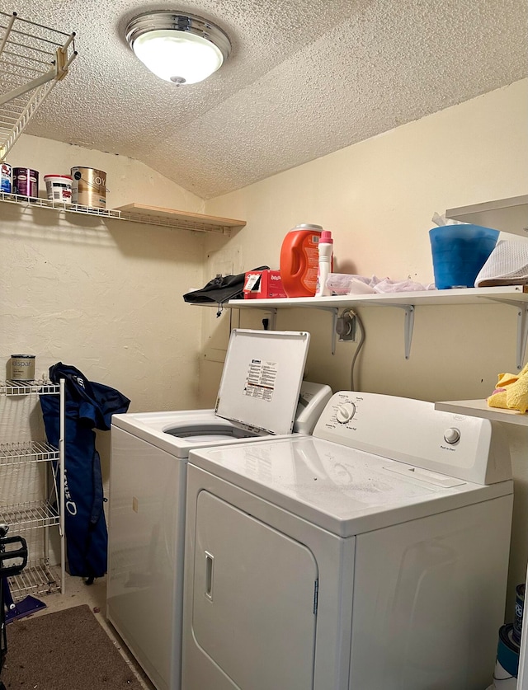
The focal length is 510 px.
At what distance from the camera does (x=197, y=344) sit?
3215mm

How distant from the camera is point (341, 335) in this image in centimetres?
220

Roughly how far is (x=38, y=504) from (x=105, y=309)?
3.62 feet

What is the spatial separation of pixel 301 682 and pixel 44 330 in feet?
7.00

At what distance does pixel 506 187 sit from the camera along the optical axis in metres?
1.58

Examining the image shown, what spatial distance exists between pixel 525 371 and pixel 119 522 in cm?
168

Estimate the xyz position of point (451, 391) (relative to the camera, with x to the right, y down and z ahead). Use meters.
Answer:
(0.65, 0.16, 1.77)

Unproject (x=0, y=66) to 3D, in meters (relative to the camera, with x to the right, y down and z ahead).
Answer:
(-0.99, -1.05, 1.91)

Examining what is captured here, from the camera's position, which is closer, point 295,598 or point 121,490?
point 295,598

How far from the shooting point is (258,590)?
1.32m

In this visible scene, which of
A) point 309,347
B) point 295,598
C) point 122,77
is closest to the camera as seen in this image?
point 295,598

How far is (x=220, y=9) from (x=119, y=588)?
7.14ft

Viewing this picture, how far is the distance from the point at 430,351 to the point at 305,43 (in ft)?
3.72

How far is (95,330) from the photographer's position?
2.84 metres

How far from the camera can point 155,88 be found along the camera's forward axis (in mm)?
2066

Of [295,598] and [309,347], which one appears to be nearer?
[295,598]

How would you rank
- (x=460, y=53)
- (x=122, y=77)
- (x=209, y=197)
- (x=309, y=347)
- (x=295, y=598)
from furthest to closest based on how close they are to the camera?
1. (x=209, y=197)
2. (x=309, y=347)
3. (x=122, y=77)
4. (x=460, y=53)
5. (x=295, y=598)

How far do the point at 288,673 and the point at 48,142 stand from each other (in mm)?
2625

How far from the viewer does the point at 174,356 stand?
3125 mm

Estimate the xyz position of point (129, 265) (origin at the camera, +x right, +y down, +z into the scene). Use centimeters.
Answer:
(-78, -46, 293)

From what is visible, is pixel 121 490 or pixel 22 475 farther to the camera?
pixel 22 475

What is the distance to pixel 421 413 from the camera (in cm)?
161

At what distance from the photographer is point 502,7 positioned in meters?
1.33
